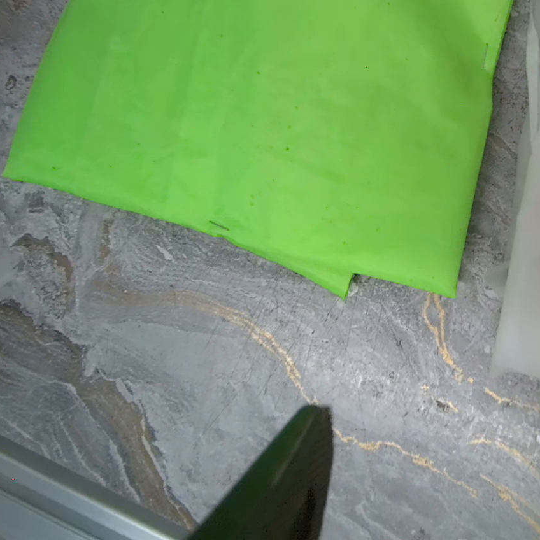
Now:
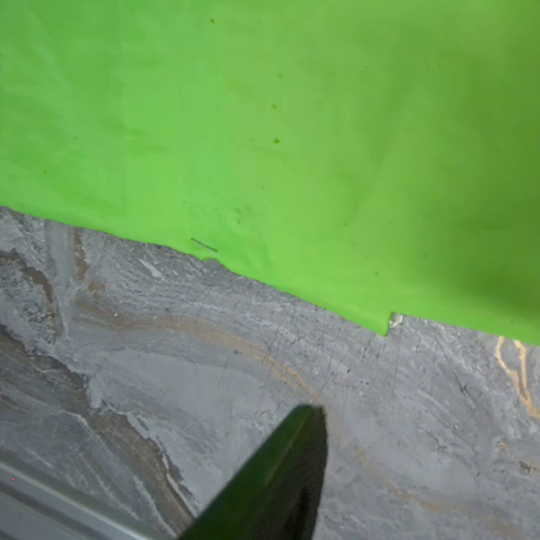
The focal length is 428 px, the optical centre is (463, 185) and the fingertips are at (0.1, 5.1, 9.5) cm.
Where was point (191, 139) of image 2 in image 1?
[227, 147]
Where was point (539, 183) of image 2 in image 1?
[453, 185]
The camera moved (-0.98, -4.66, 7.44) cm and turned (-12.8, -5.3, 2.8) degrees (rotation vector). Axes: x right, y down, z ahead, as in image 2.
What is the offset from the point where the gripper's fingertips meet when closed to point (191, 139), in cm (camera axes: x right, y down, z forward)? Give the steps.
In image 1: (227, 147)
Lens distortion: small
With the camera's turn undone = (227, 147) rotated by (12.8, 5.3, -2.8) degrees = (264, 62)
Shift in y = 62 - 139 = -77 px
Pixels from centre = 62 - 185 = -123 px
Depth = (focal length * move down - pixels from centre * move ahead) / shift = (428 * (-4.66) - (-123) * 7.44) / (-77) = (-1994.48 - (-915.12)) / (-77) = -1079.36 / (-77) = 14.0 cm
Right of the camera = (x - centre x) * depth / focal length = (191 - 463) * 14.0 / 428 = -8.9 cm
Down from the camera = (y - centre y) * depth / focal length = (139 - 185) * 14.0 / 428 = -1.5 cm
Offset = (right, down, depth) - fingertips = (-8.9, -1.5, 14.0) - (0.1, 5.1, 9.5) = (-9.0, -6.6, 4.5) cm
If I closed now, would that point be between the fingertips? no
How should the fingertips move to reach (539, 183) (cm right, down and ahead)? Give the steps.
In image 1: (453, 185)
Lens distortion: small
With the camera's turn undone = (453, 185) rotated by (12.8, 5.3, -2.8) degrees = (491, 87)
Shift in y = 87 - 183 = -96 px
Pixels from centre = 87 - 185 = -98 px
Depth = (focal length * move down - pixels from centre * move ahead) / shift = (428 * (-4.66) - (-98) * 7.44) / (-96) = (-1994.48 - (-729.12)) / (-96) = -1265.36 / (-96) = 13.2 cm
Right of the camera = (x - centre x) * depth / focal length = (539 - 463) * 13.2 / 428 = 2.3 cm
Down from the camera = (y - centre y) * depth / focal length = (183 - 185) * 13.2 / 428 = -0.1 cm
Offset = (right, down, depth) - fingertips = (2.3, -0.1, 13.2) - (0.1, 5.1, 9.5) = (2.2, -5.2, 3.7) cm
If I closed now, would that point be between the fingertips? no
